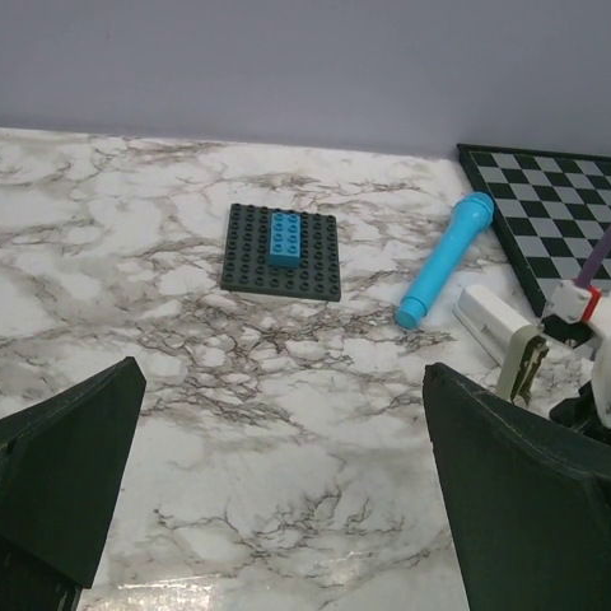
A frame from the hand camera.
The dark studded baseplate seen at (248, 273) lies roughly 390 mm from the fingertips.
Moving straight along its axis, the tool tip reaches the level of the blue brick after 347 mm.
